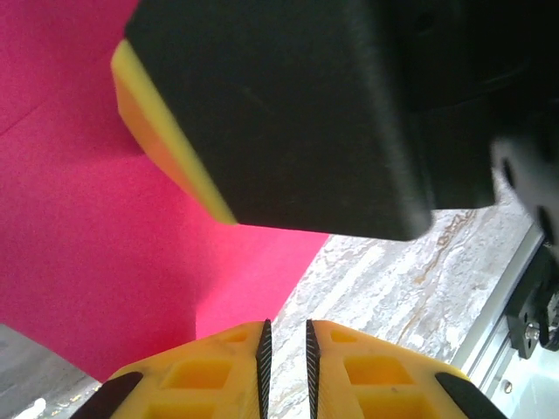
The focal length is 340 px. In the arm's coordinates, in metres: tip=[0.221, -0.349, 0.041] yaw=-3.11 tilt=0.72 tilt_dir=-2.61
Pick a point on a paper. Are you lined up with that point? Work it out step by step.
Paper: at (87, 227)
Going straight down, the gripper lands at: (236, 305)
Offset right in the image ≈ -0.042 m
Offset up in the image ≈ 0.031 m
Image right, in the arm's axes = (cos(yaw), sin(yaw)) = (cos(-3.11), sin(-3.11)) = (-1.000, -0.032)
Image up, in the arm's axes = (-sin(yaw), cos(yaw)) = (0.032, -1.000)
Move = offset right × image right + offset up × image up = -0.042 × (-1.000, -0.032) + 0.031 × (0.032, -1.000) = (0.043, -0.030) m
Target = tip + move = (0.221, -0.349) + (0.043, -0.030) = (0.264, -0.379) m
Length of the move = √(0.043² + (-0.030)²) = 0.052 m
Lined up (within 0.02 m)? 0.052 ≥ 0.02, so no
